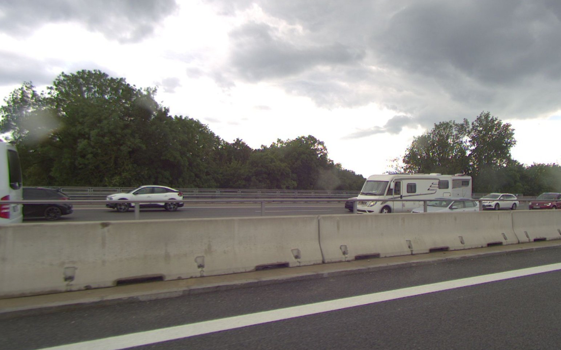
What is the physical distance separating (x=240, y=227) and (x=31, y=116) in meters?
45.6

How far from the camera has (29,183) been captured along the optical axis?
9.83 metres

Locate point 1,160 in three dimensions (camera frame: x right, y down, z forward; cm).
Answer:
(-811, -39, 1086)

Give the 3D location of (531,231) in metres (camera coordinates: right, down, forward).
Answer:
(6.88, 1.49, 9.40)

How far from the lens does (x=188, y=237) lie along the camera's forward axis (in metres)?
5.45

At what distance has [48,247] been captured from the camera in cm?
468

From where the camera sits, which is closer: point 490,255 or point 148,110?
point 490,255

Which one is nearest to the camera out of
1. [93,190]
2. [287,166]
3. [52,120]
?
[93,190]

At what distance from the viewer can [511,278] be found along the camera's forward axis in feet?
19.1

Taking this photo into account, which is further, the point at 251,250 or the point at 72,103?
the point at 72,103

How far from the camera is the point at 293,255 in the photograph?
20.0 ft

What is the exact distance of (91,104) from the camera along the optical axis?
151 ft

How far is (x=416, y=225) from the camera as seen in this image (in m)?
7.57

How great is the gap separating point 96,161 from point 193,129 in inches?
510

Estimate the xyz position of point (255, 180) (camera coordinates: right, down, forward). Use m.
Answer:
(-4.67, 1.04, 67.81)

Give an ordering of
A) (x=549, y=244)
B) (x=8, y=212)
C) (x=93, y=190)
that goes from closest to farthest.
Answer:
(x=549, y=244)
(x=8, y=212)
(x=93, y=190)

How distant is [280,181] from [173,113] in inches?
1099

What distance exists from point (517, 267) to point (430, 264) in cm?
156

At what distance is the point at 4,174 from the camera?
956cm

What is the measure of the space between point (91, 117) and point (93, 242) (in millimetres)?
41428

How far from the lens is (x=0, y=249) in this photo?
446cm

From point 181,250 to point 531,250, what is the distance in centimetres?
771

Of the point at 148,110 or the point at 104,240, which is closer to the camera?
the point at 104,240
